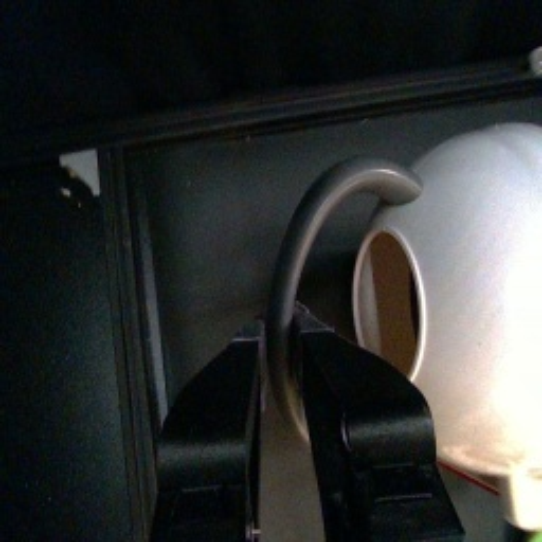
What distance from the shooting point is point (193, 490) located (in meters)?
0.070

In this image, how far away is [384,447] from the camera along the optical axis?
7.1cm

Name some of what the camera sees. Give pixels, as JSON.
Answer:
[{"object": "thin grey handle", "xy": [318, 202]}, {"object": "whitish kettle", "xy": [477, 276]}]

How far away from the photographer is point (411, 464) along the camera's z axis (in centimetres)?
7.2

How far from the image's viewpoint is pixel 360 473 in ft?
0.233

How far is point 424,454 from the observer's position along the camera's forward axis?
7.2 cm

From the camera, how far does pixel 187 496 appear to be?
6.9 centimetres

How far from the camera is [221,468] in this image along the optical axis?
0.070 m
